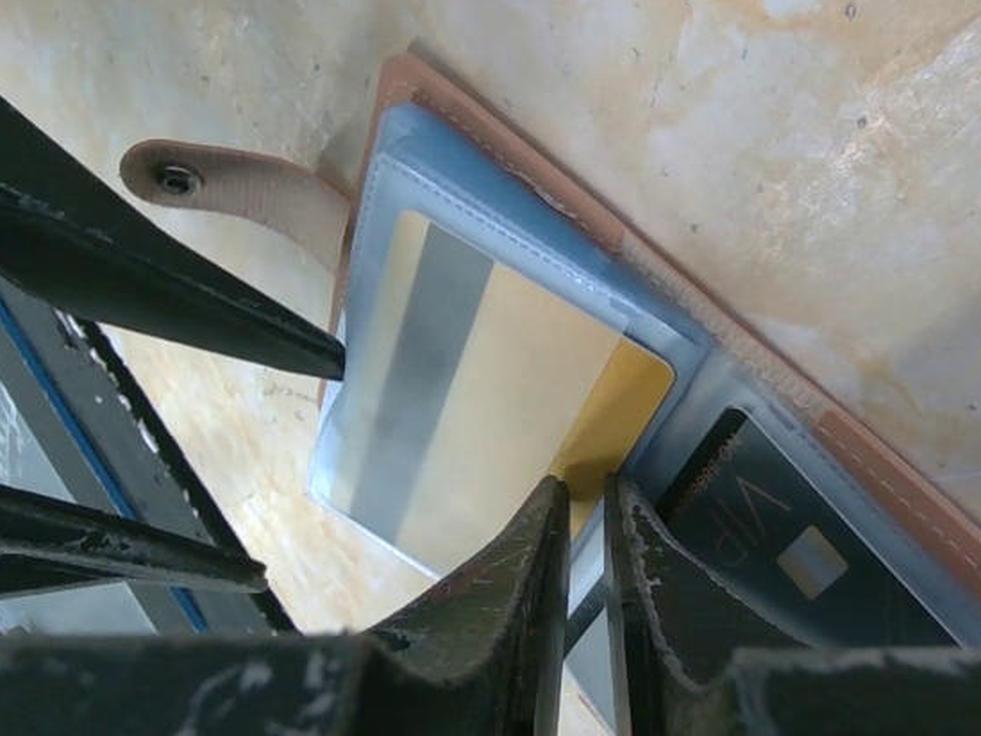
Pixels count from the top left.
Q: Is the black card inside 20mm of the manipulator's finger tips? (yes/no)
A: no
